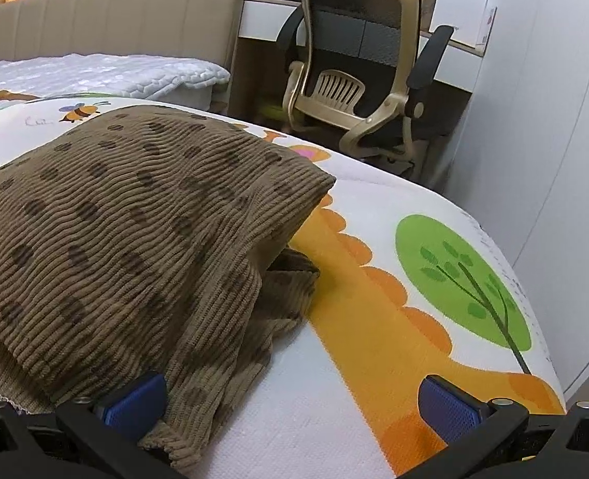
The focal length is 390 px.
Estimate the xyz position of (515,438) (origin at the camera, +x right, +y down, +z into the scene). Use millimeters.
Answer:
(52, 44, 70)

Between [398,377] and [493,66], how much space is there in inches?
52.82

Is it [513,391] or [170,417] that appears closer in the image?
[170,417]

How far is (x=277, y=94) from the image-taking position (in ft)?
5.31

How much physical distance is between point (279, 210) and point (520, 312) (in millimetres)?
236

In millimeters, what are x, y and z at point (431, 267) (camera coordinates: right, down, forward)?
(101, 19, 274)

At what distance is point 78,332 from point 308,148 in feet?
1.13

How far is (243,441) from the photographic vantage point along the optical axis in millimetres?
132

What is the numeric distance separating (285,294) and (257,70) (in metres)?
1.54

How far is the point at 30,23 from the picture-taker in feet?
4.20

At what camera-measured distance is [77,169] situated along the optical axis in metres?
0.15

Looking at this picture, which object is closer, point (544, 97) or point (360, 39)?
point (544, 97)

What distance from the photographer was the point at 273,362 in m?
0.17

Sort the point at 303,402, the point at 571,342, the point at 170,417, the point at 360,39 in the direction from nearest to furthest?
1. the point at 170,417
2. the point at 303,402
3. the point at 571,342
4. the point at 360,39

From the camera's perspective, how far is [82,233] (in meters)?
0.14

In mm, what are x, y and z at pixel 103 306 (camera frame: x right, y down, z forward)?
(-69, 23, 127)

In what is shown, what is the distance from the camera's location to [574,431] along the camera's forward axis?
0.208 feet

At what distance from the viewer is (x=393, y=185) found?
0.40m

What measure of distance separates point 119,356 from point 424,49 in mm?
1086

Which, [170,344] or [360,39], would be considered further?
[360,39]

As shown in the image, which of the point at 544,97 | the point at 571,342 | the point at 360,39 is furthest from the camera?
the point at 360,39

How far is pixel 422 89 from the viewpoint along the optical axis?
0.98m

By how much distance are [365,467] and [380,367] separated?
5.7 cm
